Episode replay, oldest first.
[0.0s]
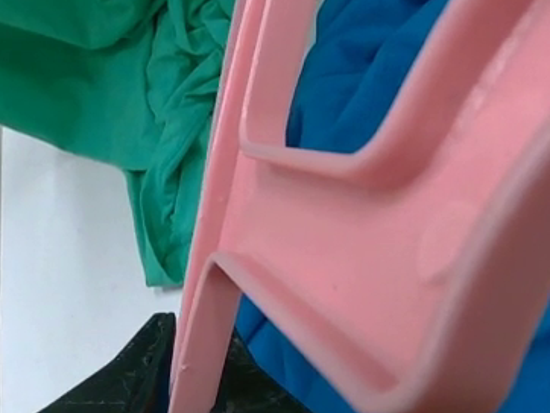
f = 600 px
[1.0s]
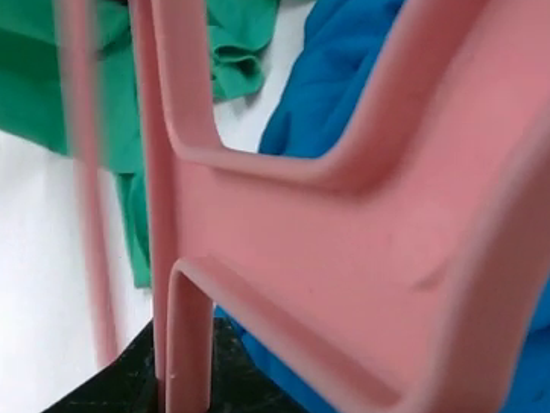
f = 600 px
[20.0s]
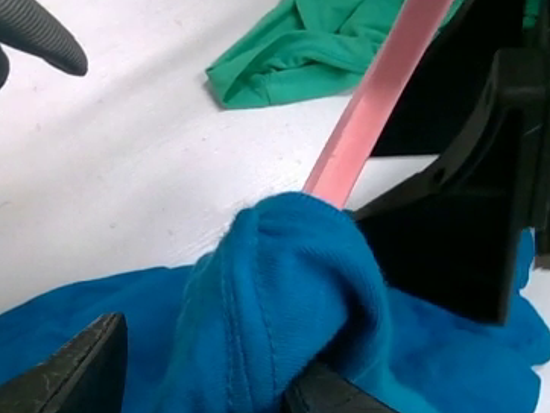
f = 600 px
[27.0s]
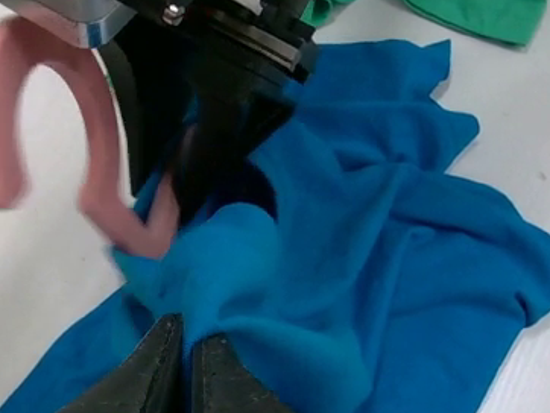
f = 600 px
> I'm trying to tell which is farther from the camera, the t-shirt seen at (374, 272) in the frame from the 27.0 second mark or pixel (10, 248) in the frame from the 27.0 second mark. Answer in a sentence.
Of the pair the t-shirt seen at (374, 272) in the frame from the 27.0 second mark and pixel (10, 248) in the frame from the 27.0 second mark, the one farther out is pixel (10, 248) in the frame from the 27.0 second mark.
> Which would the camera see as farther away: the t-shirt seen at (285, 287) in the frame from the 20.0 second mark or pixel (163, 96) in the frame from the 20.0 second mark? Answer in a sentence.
Of the t-shirt seen at (285, 287) in the frame from the 20.0 second mark and pixel (163, 96) in the frame from the 20.0 second mark, the camera is farther from pixel (163, 96) in the frame from the 20.0 second mark.
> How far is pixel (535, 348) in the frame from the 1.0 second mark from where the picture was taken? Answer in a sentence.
Relative to the camera, pixel (535, 348) in the frame from the 1.0 second mark sits at a depth of 0.246 meters.
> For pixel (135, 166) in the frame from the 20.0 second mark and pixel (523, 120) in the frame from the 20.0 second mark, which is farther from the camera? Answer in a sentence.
Comparing pixel (523, 120) in the frame from the 20.0 second mark and pixel (135, 166) in the frame from the 20.0 second mark, the more distant object is pixel (135, 166) in the frame from the 20.0 second mark.
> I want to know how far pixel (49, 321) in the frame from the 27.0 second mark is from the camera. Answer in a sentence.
Pixel (49, 321) in the frame from the 27.0 second mark lies at roughly 0.399 meters from the camera.
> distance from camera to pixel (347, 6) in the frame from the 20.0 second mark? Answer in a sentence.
The scene depth at pixel (347, 6) in the frame from the 20.0 second mark is 0.499 meters.
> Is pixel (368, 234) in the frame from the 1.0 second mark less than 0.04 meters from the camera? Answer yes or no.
No
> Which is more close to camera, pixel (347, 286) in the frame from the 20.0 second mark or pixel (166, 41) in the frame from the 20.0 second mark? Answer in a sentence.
Between pixel (347, 286) in the frame from the 20.0 second mark and pixel (166, 41) in the frame from the 20.0 second mark, the one closer to the camera is pixel (347, 286) in the frame from the 20.0 second mark.
